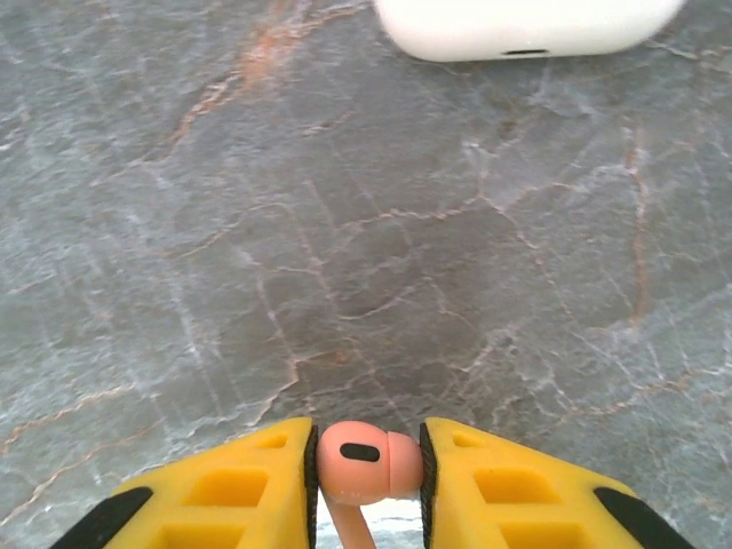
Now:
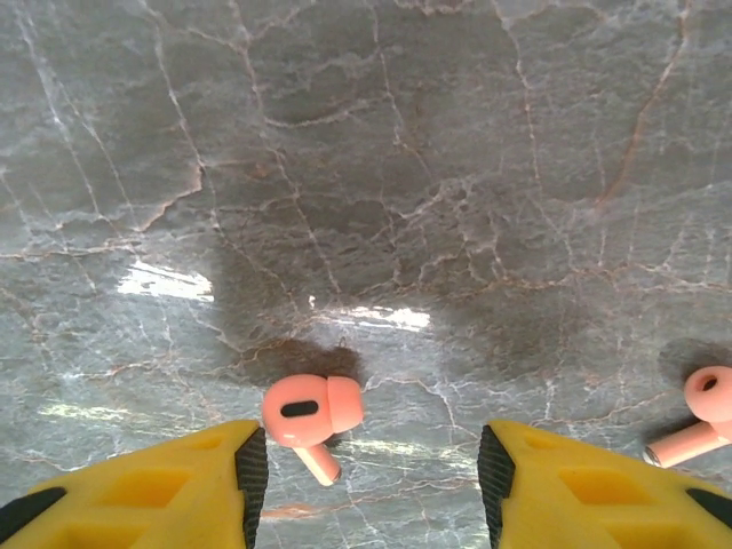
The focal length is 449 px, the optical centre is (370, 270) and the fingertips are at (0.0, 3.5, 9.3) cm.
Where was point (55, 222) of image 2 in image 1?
[189, 430]
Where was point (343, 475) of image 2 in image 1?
out of view
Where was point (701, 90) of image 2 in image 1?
[677, 216]
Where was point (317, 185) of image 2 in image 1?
[387, 359]
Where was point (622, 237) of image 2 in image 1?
[670, 347]
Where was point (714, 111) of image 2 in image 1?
[697, 228]
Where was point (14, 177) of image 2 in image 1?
[162, 399]
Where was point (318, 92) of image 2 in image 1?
[375, 288]
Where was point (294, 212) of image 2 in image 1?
[373, 385]
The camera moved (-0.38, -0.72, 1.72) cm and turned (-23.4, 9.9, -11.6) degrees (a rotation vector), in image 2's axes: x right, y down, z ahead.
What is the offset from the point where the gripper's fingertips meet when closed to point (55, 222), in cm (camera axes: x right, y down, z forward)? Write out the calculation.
Match in image 1: (189, 430)
Lens distortion: small
Without the rotation = (189, 430) rotated by (23.4, -9.9, 11.6) degrees = (89, 198)
Disparity in x = 89 − 55 = 34 px
Pixels from centre = 89 − 370 = -281 px
Depth = (focal length × move right − pixels from centre × move ahead) ÷ disparity = (449 × (-0.38) − (-281) × 1.72) ÷ 34 = (-170.62 − (-483.32)) ÷ 34 = 312.7 ÷ 34 = 9.2 cm
Right of the camera = (x − centre x) × depth ÷ focal length = (55 − 370) × 9.2 ÷ 449 = -6.5 cm
Down from the camera = (y − centre y) × depth ÷ focal length = (222 − 270) × 9.2 ÷ 449 = -1.0 cm
Offset = (right, down, depth) − fingertips = (-6.5, -1.0, 9.2) − (0.0, 3.5, 9.3) = (-6.5, -4.5, -0.1) cm
Between the fingers? no
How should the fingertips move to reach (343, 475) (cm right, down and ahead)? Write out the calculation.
Match in image 1: out of view, so can't triangulate
Depth ≈ 11.8 cm
Right of the camera = (x − centre x) × depth ÷ focal length = (343 − 370) × 11.8 ÷ 449 = -0.7 cm
Down from the camera = (y − centre y) × depth ÷ focal length = (475 − 270) × 11.8 ÷ 449 = 5.4 cm
Offset = (right, down, depth) − fingertips = (-0.7, 5.4, 11.8) − (0.0, 3.5, 9.3) = (-0.7, 1.9, 2.5) cm
Between the fingers? no
